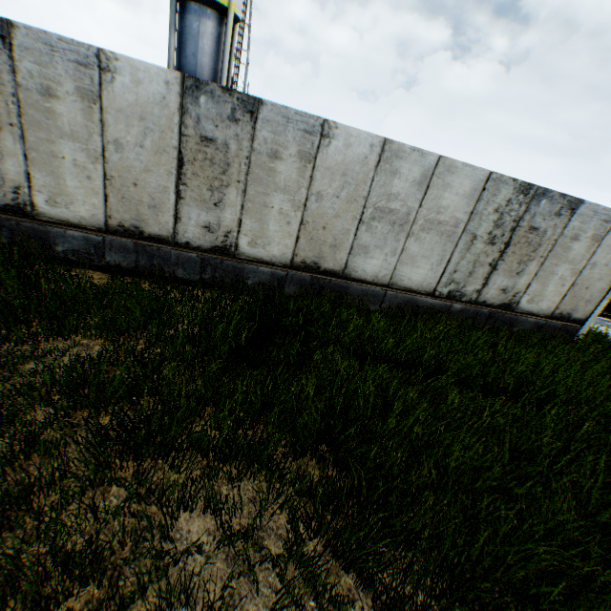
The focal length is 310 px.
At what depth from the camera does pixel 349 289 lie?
23.6ft

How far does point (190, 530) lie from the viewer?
2713 millimetres

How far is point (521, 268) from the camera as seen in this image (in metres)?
7.57

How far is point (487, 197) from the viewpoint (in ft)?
21.7

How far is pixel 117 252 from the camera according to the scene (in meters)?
6.16

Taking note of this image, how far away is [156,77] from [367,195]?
4178mm

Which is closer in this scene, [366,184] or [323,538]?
[323,538]

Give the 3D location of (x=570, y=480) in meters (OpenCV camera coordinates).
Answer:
(3.29, 2.18, 3.80)

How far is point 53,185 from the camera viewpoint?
5508mm

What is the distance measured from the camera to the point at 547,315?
8.38 meters

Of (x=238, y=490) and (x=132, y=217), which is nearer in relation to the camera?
(x=238, y=490)

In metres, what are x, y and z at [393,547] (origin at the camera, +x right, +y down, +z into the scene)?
(0.77, 2.10, 2.65)

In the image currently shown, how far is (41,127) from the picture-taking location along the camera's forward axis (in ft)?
16.7

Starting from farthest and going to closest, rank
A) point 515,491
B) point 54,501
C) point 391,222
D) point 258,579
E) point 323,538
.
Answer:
point 391,222 > point 515,491 > point 323,538 > point 54,501 > point 258,579

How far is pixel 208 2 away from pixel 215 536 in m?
24.7

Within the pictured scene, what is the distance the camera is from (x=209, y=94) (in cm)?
517

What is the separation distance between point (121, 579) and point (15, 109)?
6742mm

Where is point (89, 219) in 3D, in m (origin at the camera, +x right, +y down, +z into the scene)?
(-4.13, -1.65, 5.84)

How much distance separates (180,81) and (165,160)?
1276 millimetres

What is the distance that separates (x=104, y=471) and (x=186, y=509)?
0.80 m

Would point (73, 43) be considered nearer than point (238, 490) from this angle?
No

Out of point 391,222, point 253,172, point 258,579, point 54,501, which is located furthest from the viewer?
point 391,222

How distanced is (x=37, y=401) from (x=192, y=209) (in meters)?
3.99
